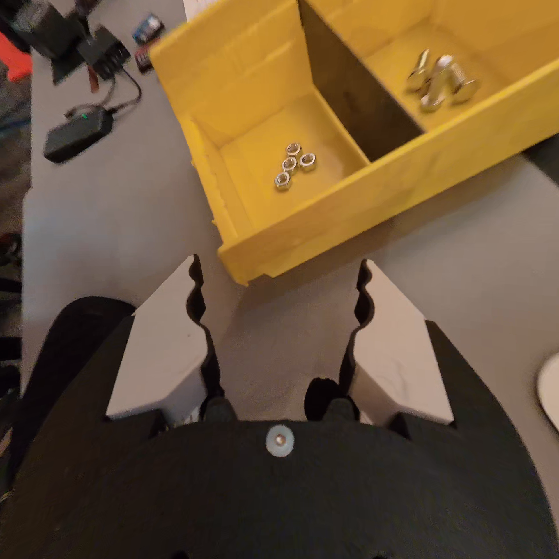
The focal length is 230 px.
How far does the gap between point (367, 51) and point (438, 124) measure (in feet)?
0.400

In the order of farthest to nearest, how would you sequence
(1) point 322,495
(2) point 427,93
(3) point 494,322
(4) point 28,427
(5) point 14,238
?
1. (5) point 14,238
2. (4) point 28,427
3. (2) point 427,93
4. (3) point 494,322
5. (1) point 322,495

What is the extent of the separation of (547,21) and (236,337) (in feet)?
1.121

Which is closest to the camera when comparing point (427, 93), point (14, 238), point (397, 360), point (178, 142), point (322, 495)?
point (322, 495)

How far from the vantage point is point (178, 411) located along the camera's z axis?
64 millimetres

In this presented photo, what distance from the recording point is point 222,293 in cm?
24.3

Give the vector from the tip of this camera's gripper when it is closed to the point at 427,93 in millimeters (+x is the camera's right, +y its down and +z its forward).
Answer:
(139, -160, 68)

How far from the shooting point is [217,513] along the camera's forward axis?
0.132 feet

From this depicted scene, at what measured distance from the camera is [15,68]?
218.6 cm

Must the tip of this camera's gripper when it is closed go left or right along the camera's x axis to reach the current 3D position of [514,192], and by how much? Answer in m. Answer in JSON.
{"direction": "right", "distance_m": 0.188}

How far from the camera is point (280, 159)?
259mm

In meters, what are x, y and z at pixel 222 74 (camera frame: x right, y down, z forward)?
(-0.055, -0.197, 0.226)

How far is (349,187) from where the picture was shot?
0.400 ft

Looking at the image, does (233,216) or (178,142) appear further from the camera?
(178,142)

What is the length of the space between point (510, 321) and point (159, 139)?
0.444 meters

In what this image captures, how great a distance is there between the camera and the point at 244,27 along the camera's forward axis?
20.4cm

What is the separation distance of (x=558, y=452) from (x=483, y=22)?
0.335 metres

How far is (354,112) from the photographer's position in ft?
0.684

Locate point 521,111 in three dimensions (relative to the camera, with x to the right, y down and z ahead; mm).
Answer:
(127, -88, 124)

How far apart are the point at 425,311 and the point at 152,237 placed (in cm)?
30.2

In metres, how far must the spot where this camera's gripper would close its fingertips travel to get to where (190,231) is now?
0.167

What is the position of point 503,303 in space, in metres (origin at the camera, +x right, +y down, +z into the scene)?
(0.165, 0.018, 0.172)

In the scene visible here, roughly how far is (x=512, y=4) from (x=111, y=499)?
1.165 ft

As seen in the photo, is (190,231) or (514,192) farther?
(190,231)

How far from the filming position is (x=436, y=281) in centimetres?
18.8

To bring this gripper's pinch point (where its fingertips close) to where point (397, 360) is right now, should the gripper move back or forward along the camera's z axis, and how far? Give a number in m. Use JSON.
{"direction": "back", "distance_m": 0.081}

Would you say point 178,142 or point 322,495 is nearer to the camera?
point 322,495
